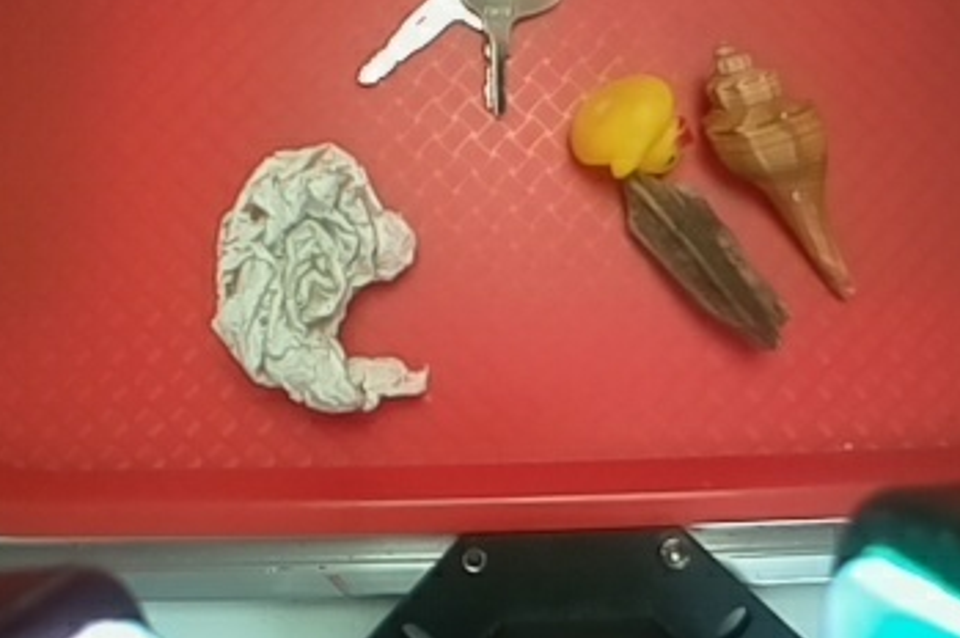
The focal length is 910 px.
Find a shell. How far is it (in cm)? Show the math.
Location: (774, 152)
Endpoints: (759, 194), (825, 137)
Size in pixels = √((825 - 759)² + (194 - 137)²) = 87 px
Physical size ≈ 2.8 cm
Depth = focal length × physical size / size in pixels = 910 × 2.8 / 87 = 29.3 cm
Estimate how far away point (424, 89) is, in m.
0.300
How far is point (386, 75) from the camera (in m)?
0.299
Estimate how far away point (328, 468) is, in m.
0.290
